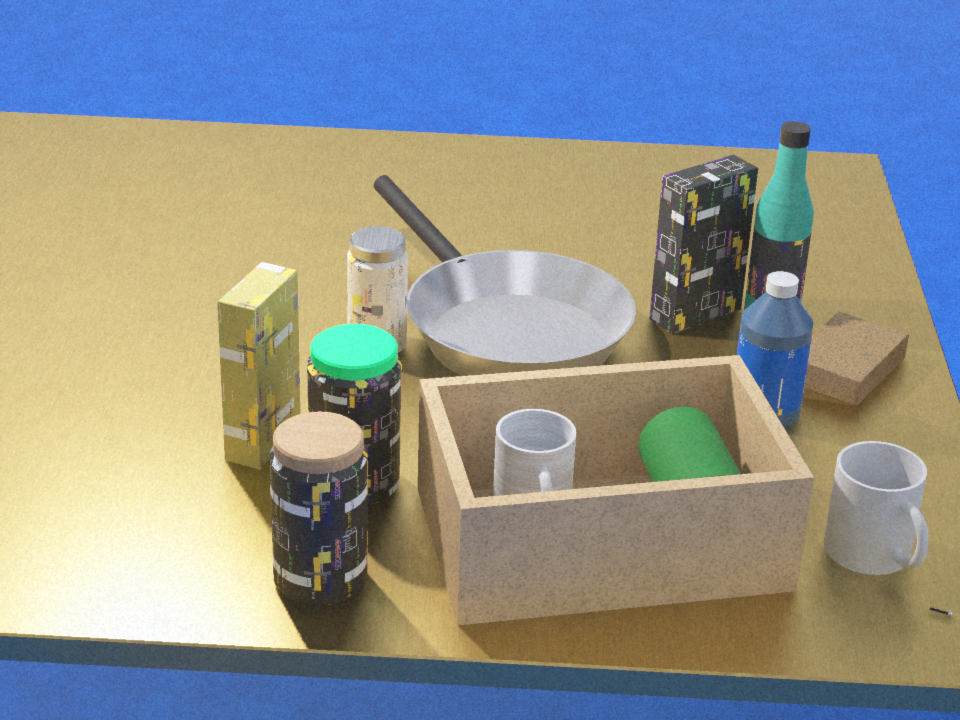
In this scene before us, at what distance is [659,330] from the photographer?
198.4 cm

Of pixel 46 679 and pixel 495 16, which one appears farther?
pixel 495 16

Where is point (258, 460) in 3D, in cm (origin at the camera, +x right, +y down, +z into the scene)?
(-20.7, 9.4, 172.9)

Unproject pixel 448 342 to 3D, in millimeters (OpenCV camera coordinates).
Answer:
(-33, -18, 1939)

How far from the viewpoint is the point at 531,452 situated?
1587 mm

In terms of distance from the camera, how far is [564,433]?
64.57 inches

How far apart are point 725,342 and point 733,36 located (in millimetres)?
2651

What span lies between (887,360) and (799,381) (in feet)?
0.47

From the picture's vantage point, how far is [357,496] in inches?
59.87

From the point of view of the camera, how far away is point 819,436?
5.957 ft

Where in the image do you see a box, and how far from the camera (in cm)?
[852,357], 189.0 cm

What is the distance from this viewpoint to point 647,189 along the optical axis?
228.1cm

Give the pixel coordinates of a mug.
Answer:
(877,515)

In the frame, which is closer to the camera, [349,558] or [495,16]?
[349,558]

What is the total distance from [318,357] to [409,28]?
2943mm

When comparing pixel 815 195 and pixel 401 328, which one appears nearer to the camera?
pixel 401 328

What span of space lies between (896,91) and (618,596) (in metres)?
2.89

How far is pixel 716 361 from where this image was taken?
1698mm

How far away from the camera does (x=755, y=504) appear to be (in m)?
1.54
